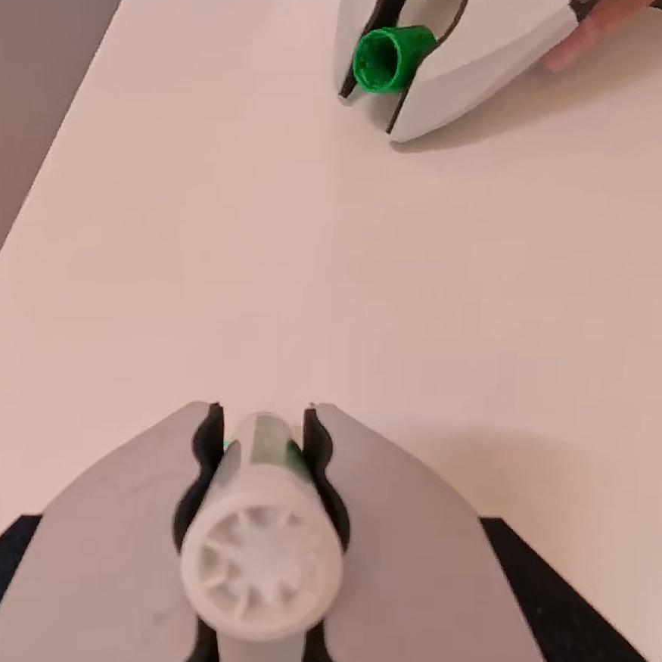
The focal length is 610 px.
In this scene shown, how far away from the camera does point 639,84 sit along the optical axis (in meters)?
0.242

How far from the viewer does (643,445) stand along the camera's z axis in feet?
0.628

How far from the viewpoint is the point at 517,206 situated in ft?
0.724

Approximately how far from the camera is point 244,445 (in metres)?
0.097

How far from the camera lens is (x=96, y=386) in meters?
0.186

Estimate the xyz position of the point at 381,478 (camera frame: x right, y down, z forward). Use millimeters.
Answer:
(8, 25, 100)

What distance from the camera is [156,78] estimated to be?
232mm

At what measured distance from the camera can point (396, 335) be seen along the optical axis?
0.200 m

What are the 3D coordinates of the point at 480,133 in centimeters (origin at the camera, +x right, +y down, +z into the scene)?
(4.8, -6.1, 23.1)

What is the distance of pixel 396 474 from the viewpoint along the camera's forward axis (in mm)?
102

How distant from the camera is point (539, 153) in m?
0.229
